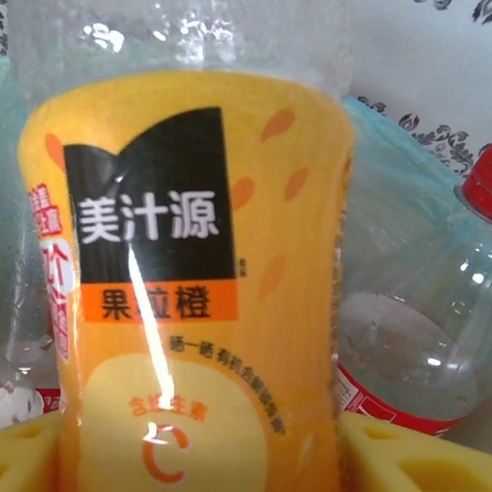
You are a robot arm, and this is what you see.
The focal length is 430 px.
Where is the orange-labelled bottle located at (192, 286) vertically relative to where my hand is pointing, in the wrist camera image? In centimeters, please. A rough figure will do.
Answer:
Up by 4 cm
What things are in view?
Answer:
A clear plastic bottle with an orange label, other clear bottles with red labels, one with a red cap, a pale blue-green plastic bag, yellow gripper fingers and a white surface with a dark floral pattern.
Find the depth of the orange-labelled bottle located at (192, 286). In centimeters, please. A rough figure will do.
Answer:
Around 6 cm
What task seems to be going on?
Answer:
Picking up or sorting empty plastic bottles.
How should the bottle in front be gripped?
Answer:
Gently around its middle, without crushing it.
